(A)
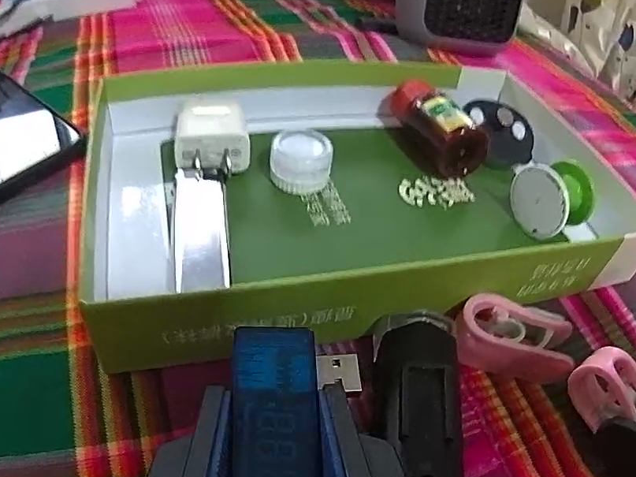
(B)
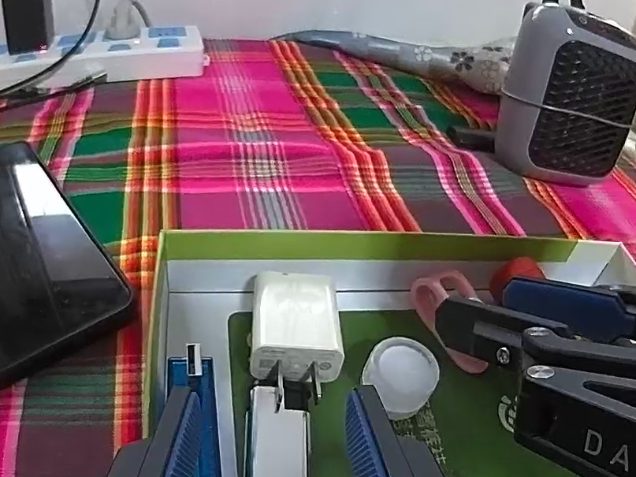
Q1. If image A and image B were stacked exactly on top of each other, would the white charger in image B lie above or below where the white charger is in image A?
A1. below

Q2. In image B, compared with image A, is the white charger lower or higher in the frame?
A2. lower

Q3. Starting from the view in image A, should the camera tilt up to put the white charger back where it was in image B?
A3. yes

